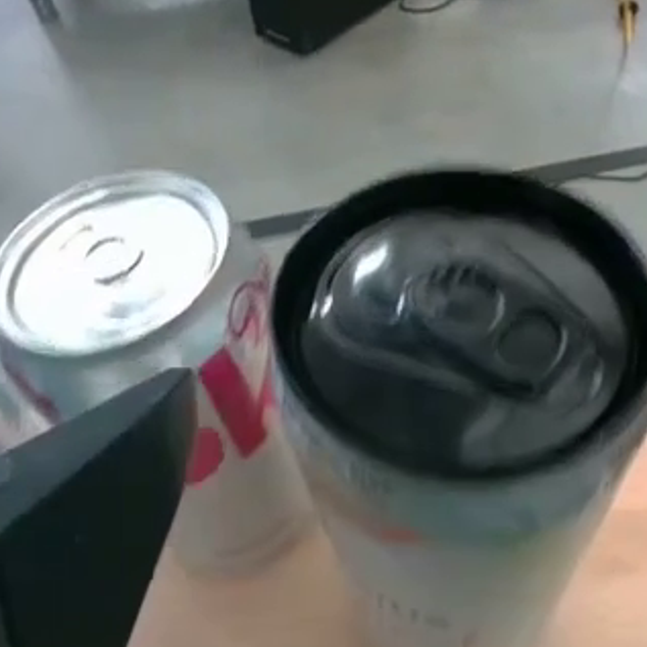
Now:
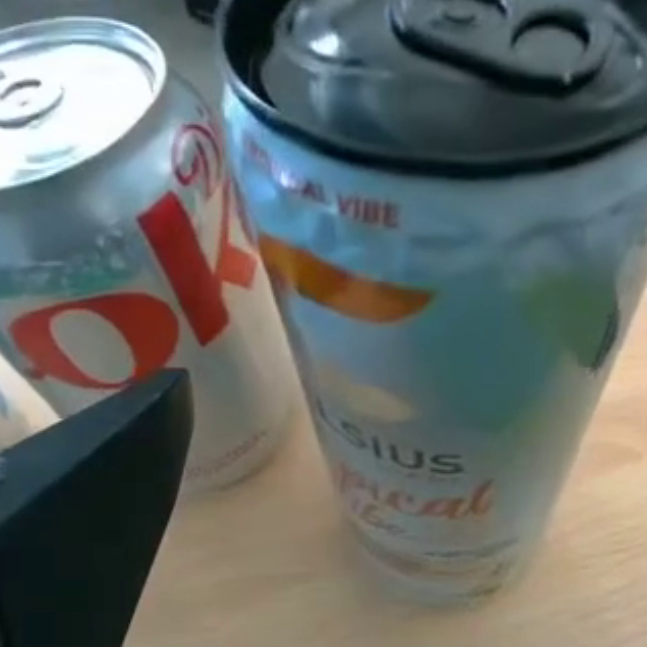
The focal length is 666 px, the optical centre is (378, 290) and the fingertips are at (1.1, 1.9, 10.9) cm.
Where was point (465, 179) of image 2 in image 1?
[442, 478]
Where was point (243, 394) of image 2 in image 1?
[272, 495]
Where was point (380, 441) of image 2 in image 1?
[384, 596]
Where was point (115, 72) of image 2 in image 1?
[185, 229]
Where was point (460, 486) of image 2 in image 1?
[449, 635]
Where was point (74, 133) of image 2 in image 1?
[150, 289]
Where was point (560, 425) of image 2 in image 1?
[536, 595]
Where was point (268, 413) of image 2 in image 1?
[295, 505]
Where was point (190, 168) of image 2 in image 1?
[243, 323]
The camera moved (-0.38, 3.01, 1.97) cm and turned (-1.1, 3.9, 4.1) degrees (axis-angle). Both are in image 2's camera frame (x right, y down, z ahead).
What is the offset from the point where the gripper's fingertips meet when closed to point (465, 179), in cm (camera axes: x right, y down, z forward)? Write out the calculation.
Match in image 1: (442, 478)
Lens distortion: small
Without the rotation = (442, 478) rotated by (1.1, -3.9, -4.1) degrees = (409, 460)
Parallax in y = 460 − 179 = 281 px
Pixels from centre = 460 − 290 = 170 px
Depth = (focal length × move down − pixels from centre × move ahead) / parallax = (666 × 3.01 − 170 × 1.97) / 281 = (2004.66 − 334.9) / 281 = 1669.76 / 281 = 5.9 cm
Right of the camera = (x − centre x) × depth / focal length = (465 − 378) × 5.9 / 666 = 0.8 cm
Down from the camera = (y − centre y) × depth / focal length = (179 − 290) × 5.9 / 666 = -1.0 cm
From the fingertips = (right, down, depth) − fingertips = (0.8, -1.0, 5.9) − (1.1, 1.9, 10.9) = (-0.3, -2.9, -5.0) cm
Would closing now pinch that exact spot? no
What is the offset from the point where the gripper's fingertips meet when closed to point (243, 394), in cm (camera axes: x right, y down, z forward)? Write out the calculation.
Match in image 1: (272, 495)
Lens distortion: small
Without the rotation = (272, 495) rotated by (1.1, -3.9, -4.1) degrees = (240, 492)
Parallax in y = 492 − 394 = 98 px
Pixels from centre = 492 − 290 = 202 px
Depth = (focal length × move down − pixels from centre × move ahead) / parallax = (666 × 3.01 − 202 × 1.97) / 98 = (2004.66 − 397.94) / 98 = 1606.72 / 98 = 16.4 cm
Right of the camera = (x − centre x) × depth / focal length = (243 − 378) × 16.4 / 666 = -3.3 cm
Down from the camera = (y − centre y) × depth / focal length = (394 − 290) × 16.4 / 666 = 2.6 cm
From the fingertips = (right, down, depth) − fingertips = (-3.3, 2.6, 16.4) − (1.1, 1.9, 10.9) = (-4.4, 0.7, 5.5) cm
Would closing now pinch that exact spot? no
